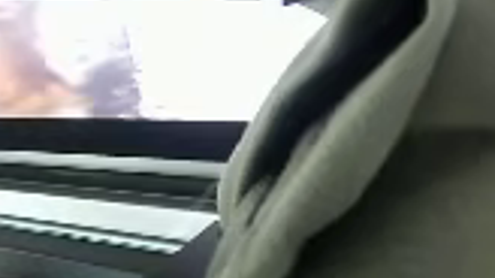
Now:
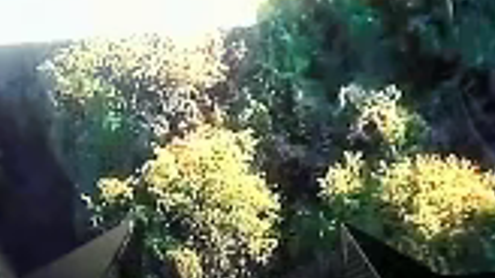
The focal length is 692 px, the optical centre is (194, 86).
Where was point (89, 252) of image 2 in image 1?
on the gripper
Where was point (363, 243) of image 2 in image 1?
on the gripper
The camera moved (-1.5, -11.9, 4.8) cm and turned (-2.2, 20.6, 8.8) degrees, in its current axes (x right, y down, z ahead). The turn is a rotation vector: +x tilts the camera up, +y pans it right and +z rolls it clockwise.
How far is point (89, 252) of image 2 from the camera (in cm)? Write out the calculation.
In image 1: it moves with the camera, so can't triangulate
Estimated depth ≈ 16.6 cm
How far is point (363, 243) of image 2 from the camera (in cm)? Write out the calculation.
In image 1: it moves with the camera, so can't triangulate
Estimated depth ≈ 17.2 cm
